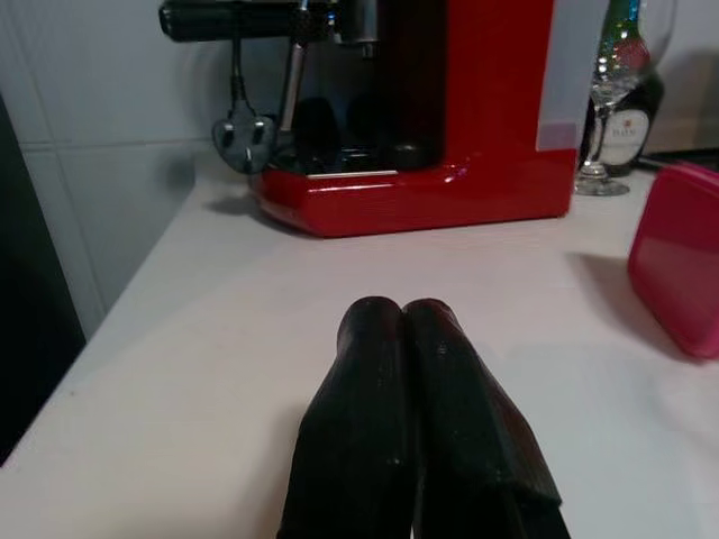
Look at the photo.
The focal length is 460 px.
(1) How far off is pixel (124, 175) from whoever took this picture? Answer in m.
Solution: 0.496m
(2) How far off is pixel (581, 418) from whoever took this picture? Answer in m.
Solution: 0.153m
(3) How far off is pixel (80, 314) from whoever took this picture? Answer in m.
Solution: 0.549m
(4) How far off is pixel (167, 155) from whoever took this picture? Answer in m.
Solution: 0.495m
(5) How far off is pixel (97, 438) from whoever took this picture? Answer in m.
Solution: 0.153m
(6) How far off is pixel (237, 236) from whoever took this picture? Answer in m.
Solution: 0.330m
